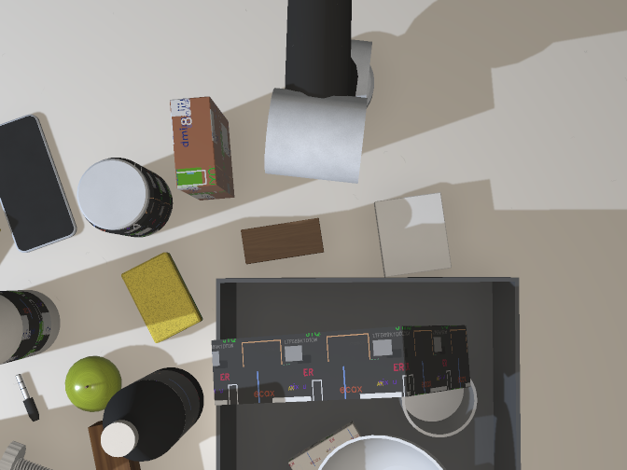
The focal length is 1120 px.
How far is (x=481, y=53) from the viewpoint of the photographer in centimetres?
128.5

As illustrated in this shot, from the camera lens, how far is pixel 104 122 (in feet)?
4.24

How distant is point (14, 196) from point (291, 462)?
17.14 inches

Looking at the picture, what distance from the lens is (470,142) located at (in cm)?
128.2

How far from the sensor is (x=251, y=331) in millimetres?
1278

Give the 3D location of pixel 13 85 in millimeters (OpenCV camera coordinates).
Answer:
(-345, -172, 1298)

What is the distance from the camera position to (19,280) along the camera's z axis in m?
1.29

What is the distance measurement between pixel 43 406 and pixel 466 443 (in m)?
0.48

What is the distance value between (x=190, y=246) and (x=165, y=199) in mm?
80

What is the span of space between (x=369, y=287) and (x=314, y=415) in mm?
158

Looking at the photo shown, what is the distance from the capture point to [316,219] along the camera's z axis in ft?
4.14

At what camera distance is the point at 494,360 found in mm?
1261

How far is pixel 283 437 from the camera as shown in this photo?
1.27 meters

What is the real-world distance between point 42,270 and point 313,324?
316 millimetres

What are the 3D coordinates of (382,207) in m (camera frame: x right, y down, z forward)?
(0.076, -0.031, 1.245)

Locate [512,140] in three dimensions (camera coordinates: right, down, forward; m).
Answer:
(0.228, -0.108, 1.281)

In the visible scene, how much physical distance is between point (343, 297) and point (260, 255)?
106mm

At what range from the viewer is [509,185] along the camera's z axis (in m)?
1.28
